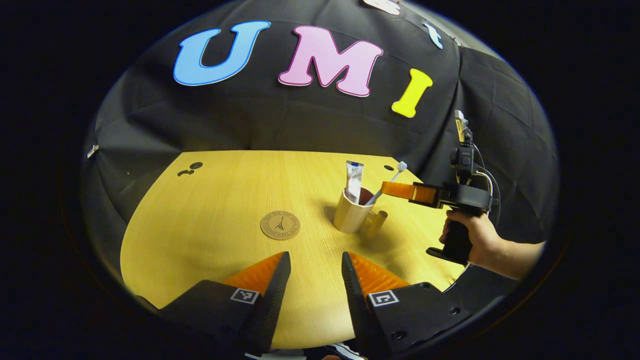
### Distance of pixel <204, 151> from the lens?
Its depth is about 54.3 centimetres.

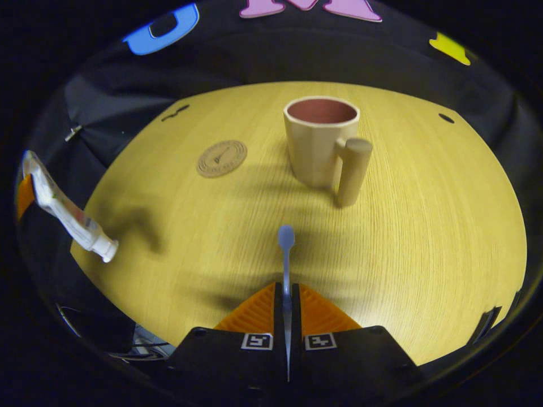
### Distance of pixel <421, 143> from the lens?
Its depth is about 23.0 centimetres.

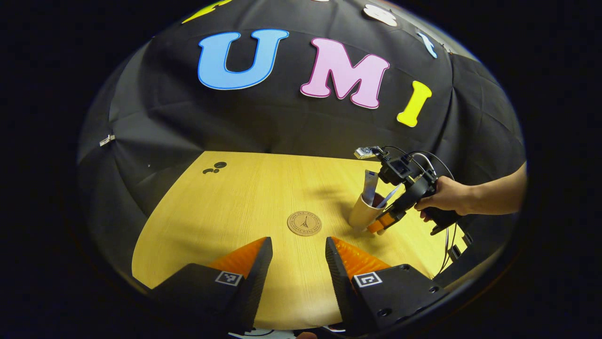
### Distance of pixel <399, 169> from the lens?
Its depth is about 27.7 centimetres.

